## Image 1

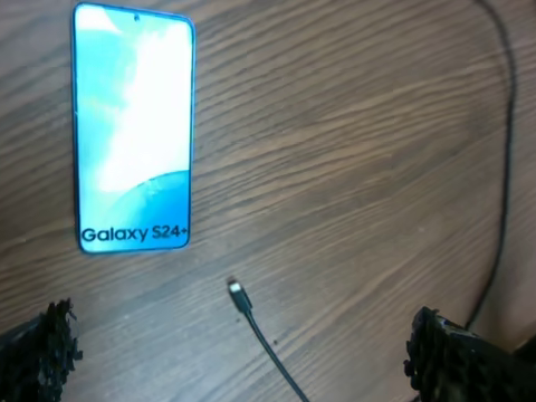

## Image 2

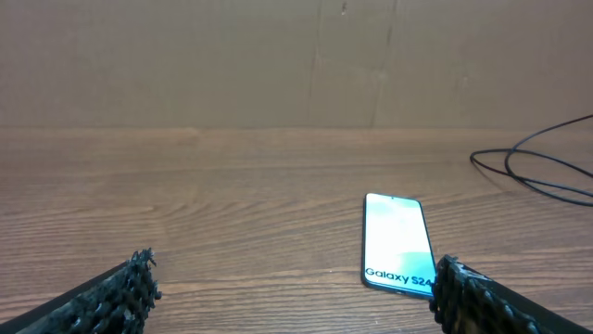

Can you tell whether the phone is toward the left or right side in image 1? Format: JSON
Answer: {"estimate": "left"}
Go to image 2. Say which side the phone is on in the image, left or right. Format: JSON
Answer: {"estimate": "right"}
